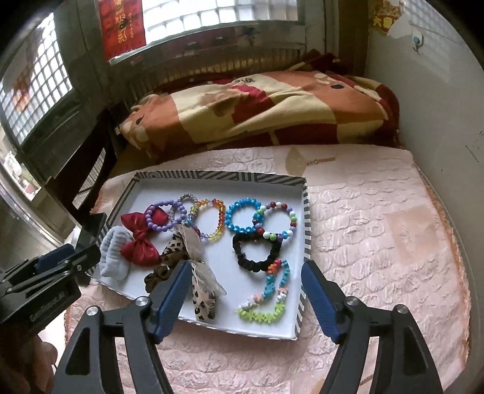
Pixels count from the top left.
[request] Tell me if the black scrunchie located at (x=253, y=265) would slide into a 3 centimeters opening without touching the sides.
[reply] No
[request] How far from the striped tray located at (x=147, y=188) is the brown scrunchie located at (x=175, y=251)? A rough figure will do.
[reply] 18 centimeters
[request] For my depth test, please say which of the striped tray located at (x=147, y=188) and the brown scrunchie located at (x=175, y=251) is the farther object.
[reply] The striped tray
